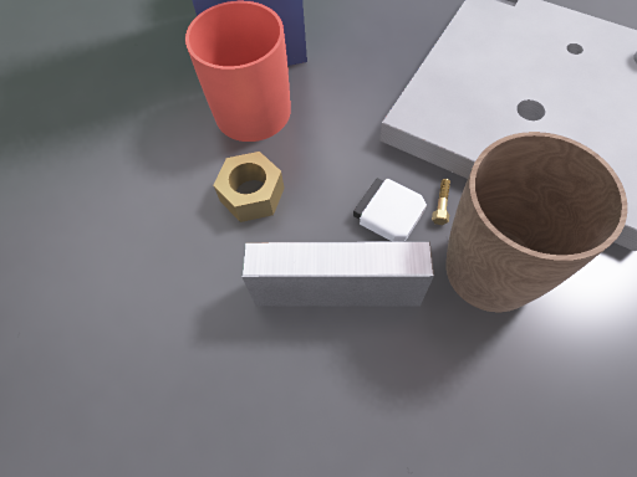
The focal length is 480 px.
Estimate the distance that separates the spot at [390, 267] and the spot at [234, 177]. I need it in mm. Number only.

130

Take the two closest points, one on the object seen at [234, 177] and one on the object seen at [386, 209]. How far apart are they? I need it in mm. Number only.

51

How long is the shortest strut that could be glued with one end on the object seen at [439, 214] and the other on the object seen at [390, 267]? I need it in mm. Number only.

39

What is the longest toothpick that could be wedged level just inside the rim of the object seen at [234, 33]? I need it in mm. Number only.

57

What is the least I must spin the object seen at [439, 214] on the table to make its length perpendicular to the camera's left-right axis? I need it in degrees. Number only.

18

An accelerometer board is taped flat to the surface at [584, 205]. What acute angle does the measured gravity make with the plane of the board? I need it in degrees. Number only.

2

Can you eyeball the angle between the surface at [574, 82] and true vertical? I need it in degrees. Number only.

90

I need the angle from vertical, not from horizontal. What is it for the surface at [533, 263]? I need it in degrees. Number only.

0

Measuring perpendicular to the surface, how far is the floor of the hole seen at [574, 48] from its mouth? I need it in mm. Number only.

6

